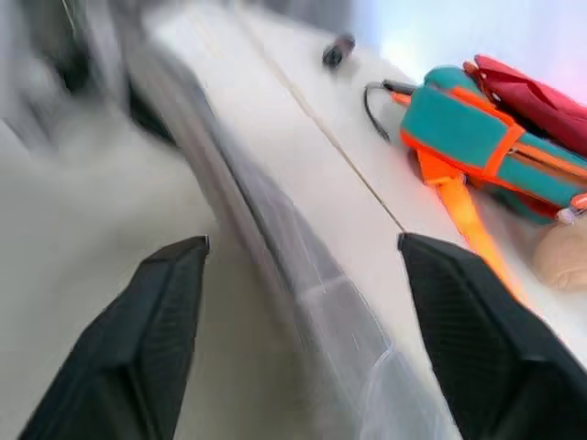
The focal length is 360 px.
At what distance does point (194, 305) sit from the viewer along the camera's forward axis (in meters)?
0.087

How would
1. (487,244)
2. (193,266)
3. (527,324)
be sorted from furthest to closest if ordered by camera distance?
(487,244)
(193,266)
(527,324)

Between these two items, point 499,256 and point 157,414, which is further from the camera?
point 499,256

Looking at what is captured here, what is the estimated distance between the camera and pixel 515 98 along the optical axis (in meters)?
0.416

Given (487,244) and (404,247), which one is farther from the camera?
(487,244)

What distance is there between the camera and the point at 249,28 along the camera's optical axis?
0.518 metres

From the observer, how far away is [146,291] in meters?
0.069

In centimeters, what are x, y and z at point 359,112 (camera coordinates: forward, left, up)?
(45.9, -9.0, 13.6)

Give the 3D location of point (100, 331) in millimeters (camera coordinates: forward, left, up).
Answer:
(61, 32, -19)

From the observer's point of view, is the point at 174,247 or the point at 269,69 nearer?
the point at 174,247

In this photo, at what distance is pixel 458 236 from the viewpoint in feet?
1.129

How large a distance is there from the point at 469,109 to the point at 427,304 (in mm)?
332

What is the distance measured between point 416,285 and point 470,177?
0.357 meters

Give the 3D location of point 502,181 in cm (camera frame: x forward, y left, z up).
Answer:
(37.1, -22.0, 4.0)

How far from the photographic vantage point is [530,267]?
36.2cm

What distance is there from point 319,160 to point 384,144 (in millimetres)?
116

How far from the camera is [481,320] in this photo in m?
0.064

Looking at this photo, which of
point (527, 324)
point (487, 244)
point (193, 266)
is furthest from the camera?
point (487, 244)

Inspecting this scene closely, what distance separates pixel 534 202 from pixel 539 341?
0.407 metres

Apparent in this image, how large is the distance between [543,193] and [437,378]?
0.362 m

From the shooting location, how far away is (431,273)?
82mm

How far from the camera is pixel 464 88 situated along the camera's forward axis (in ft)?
1.229
